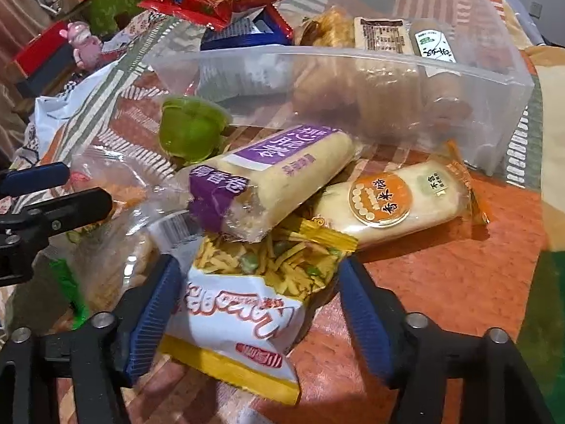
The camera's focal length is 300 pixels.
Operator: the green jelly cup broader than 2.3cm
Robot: Yes
